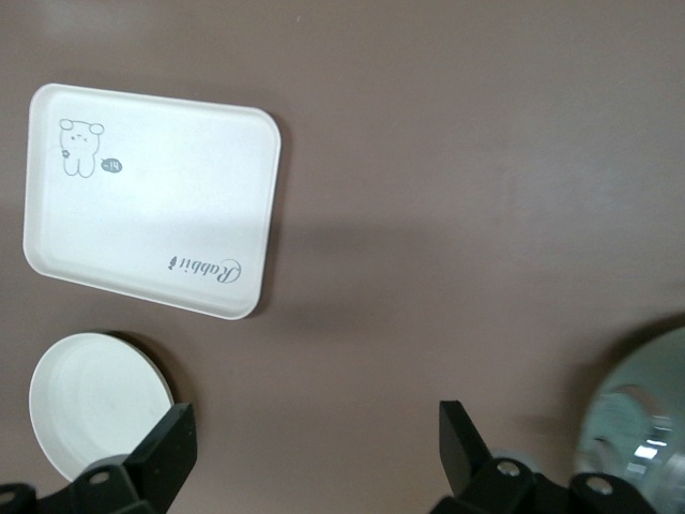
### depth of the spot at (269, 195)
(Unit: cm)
42.5

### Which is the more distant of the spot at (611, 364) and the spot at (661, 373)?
spot at (611, 364)

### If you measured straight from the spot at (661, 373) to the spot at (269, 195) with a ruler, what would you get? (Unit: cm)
37.0

